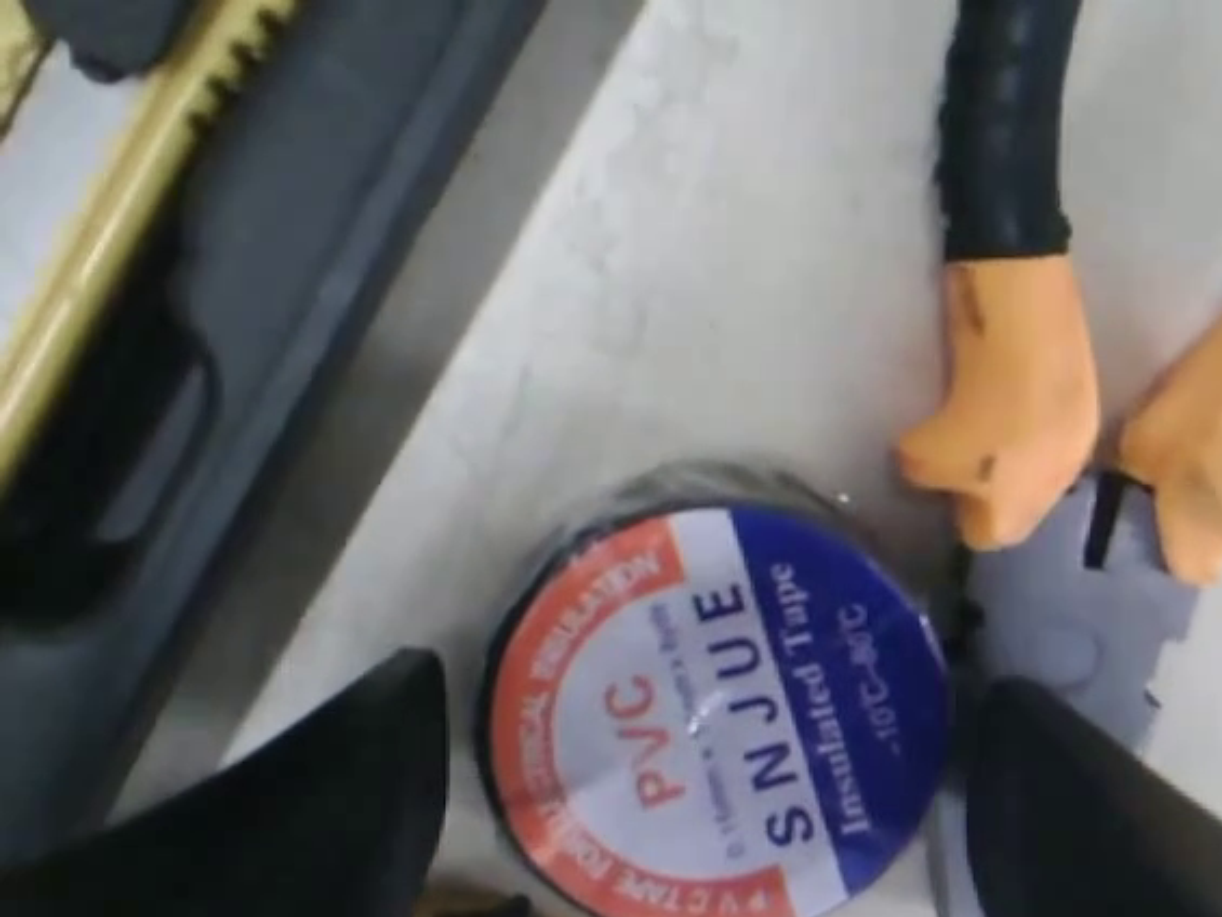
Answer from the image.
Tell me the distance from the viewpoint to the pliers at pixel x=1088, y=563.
0.121 m
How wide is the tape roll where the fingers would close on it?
0.050 m
